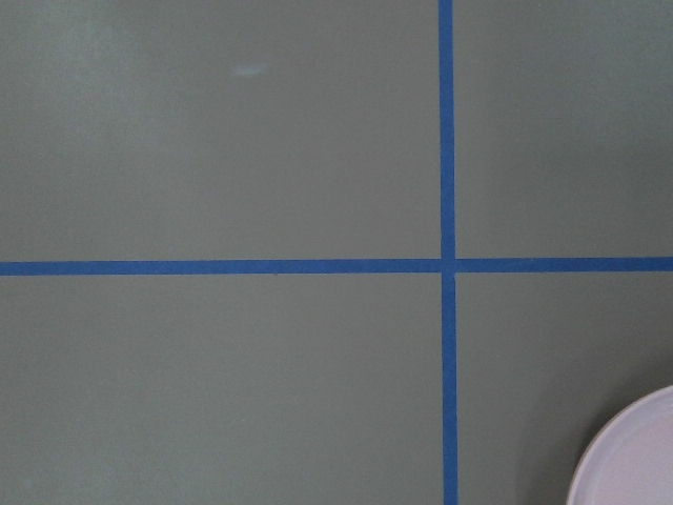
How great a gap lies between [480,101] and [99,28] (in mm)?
286

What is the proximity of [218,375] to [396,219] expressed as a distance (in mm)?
173

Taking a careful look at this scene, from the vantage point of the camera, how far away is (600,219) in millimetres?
346

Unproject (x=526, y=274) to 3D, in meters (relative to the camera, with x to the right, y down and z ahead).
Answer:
(0.135, 0.014, 0.348)

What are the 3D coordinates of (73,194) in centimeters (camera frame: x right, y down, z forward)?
(-19.6, -4.5, 36.3)

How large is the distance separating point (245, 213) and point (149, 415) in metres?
0.165

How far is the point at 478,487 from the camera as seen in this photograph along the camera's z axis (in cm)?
34.8

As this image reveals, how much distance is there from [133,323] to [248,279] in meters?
0.092

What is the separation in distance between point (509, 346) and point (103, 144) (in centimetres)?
33.1

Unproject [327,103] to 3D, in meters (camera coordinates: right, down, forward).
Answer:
(-0.007, -0.110, 0.355)

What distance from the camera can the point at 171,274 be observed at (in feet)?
1.178

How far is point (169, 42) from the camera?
1.183 feet

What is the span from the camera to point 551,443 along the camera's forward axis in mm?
346

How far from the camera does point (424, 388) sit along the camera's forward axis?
1.150ft

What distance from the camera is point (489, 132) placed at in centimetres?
35.0

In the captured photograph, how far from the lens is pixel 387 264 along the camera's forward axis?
35.2cm

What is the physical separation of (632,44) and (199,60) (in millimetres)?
312

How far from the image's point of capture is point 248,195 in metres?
0.357
